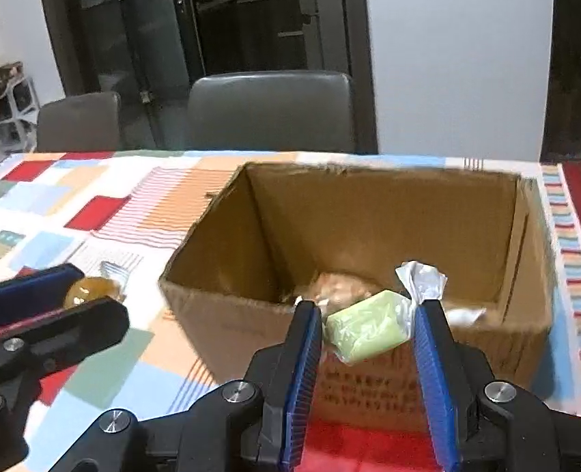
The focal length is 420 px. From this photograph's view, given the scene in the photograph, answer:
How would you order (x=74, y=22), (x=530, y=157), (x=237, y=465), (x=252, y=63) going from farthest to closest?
(x=252, y=63), (x=74, y=22), (x=530, y=157), (x=237, y=465)

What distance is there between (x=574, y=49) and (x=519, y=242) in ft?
10.99

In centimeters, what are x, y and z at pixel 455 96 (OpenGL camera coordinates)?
(53.9, 46.1, -126.2)

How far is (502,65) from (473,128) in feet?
0.82

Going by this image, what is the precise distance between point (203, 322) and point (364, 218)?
0.16 m

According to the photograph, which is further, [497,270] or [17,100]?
[17,100]

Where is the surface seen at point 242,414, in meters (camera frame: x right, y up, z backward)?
(-0.011, -0.035, -0.079)

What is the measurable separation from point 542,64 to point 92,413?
4.626 ft

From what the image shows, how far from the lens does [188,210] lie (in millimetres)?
615

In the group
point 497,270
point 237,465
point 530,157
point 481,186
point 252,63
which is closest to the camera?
point 237,465

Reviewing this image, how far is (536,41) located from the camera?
3.396 feet

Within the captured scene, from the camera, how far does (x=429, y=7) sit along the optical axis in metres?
1.11

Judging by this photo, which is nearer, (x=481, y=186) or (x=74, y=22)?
(x=481, y=186)

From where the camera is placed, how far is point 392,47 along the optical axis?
1236mm

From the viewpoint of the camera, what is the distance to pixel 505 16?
1029mm

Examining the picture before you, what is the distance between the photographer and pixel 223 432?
2.87 inches

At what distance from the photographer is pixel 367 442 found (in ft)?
0.98

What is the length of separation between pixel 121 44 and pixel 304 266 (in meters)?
1.80

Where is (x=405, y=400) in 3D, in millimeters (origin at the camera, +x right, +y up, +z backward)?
(70, -108, -252)

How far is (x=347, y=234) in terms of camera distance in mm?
367

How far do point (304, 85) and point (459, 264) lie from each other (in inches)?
19.59

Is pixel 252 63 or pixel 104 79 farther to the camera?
pixel 252 63

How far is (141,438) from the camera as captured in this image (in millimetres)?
74
